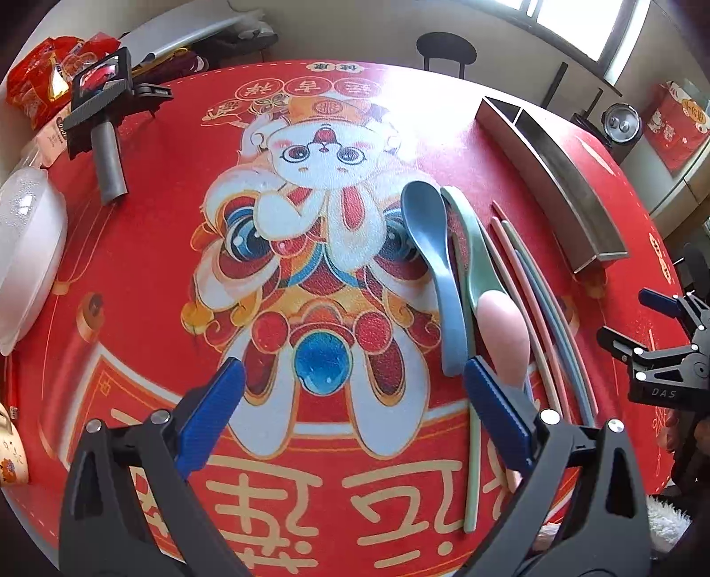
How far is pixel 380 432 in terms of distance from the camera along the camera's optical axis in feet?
0.478

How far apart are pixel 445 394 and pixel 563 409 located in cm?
11.1

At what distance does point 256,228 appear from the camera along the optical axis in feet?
0.656

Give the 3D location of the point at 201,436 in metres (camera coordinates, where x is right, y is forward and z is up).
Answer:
(-0.050, 0.068, -0.049)

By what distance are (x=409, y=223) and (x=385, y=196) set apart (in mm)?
43

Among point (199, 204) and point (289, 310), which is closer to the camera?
point (289, 310)

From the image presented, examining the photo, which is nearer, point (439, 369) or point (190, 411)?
point (190, 411)

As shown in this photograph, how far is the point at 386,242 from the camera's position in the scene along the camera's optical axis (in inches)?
8.07

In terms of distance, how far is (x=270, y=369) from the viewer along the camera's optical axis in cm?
15.6

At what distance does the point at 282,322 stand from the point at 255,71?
0.454 meters

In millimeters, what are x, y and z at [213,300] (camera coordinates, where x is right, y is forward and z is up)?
(-98, 171, -10)

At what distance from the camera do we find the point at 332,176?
0.231 metres

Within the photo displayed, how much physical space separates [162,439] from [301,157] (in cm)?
25.1

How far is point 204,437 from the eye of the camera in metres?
0.070

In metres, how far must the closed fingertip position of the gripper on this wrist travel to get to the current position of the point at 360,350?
0.037

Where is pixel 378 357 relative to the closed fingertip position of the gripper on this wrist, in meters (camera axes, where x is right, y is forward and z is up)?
(0.015, 0.036, -0.010)

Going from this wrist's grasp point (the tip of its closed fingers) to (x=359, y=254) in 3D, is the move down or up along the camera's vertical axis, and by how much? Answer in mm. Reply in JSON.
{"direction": "up", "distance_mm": 57}

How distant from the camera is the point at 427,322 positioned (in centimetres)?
18.0

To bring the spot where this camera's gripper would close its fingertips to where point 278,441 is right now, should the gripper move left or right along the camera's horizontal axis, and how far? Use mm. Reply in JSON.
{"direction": "left", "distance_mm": 45}

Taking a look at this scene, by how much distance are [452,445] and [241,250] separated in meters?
0.199

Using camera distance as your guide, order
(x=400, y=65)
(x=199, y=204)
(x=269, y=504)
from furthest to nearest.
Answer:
(x=400, y=65) > (x=199, y=204) > (x=269, y=504)

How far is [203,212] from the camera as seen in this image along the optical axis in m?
0.202

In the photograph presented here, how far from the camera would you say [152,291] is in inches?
6.60

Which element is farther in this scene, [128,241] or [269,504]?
[128,241]

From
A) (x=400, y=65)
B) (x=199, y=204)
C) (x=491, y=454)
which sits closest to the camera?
(x=491, y=454)

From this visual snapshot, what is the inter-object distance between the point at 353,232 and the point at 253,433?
0.515ft

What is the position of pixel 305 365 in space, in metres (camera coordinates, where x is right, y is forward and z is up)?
(-0.030, 0.160, -0.048)
